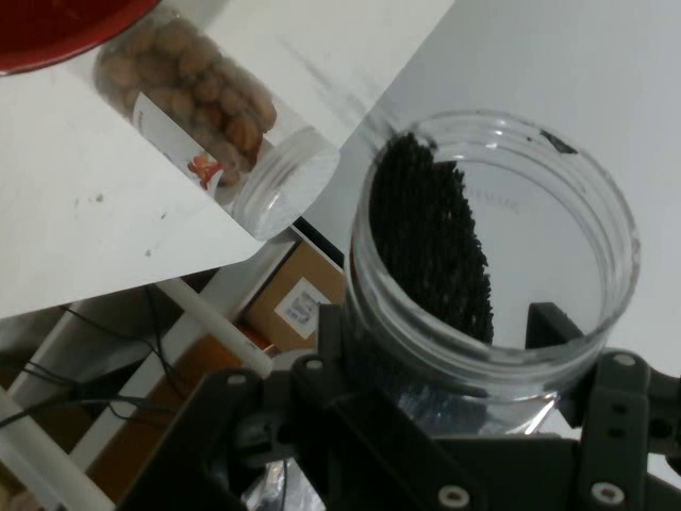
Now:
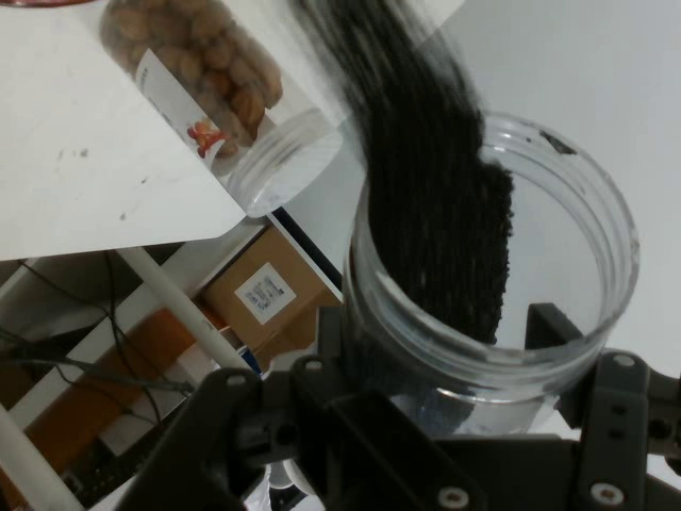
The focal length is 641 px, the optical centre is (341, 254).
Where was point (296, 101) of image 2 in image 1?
[288, 121]
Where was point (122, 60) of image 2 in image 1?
[119, 105]
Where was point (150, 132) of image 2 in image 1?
[161, 169]
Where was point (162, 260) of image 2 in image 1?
[200, 287]
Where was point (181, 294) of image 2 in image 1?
[221, 318]
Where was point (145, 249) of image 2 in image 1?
[182, 279]
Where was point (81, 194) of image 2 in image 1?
[103, 237]
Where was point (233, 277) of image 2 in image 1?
[271, 295]
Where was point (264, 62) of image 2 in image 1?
[253, 88]
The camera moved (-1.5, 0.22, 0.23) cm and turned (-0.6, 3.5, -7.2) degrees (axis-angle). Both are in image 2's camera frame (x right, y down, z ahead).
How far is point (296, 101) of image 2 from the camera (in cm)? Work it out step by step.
Match in image 1: (288, 121)
Lens distortion: small
Without the rotation = (288, 121) rotated by (0.6, -3.5, 7.2) degrees = (266, 105)
Parallax in x = 266 − 296 = -30 px
Pixels from centre = 266 − 341 = -75 px
Depth = (focal length × move right − pixels from centre × move ahead) / parallax = (641 × (-1.5) − (-75) × 0.23) / (-30) = (-961.5 − (-17.25)) / (-30) = -944.25 / (-30) = 31.5 cm
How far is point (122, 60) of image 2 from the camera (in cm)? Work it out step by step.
Match in image 1: (119, 105)
Lens distortion: small
Without the rotation = (119, 105) rotated by (0.6, -3.5, 7.2) degrees = (95, 65)
Parallax in x = 95 − 122 = -27 px
Pixels from centre = 95 − 341 = -246 px
Depth = (focal length × move right − pixels from centre × move ahead) / parallax = (641 × (-1.5) − (-246) × 0.23) / (-27) = (-961.5 − (-56.58)) / (-27) = -904.92 / (-27) = 33.5 cm
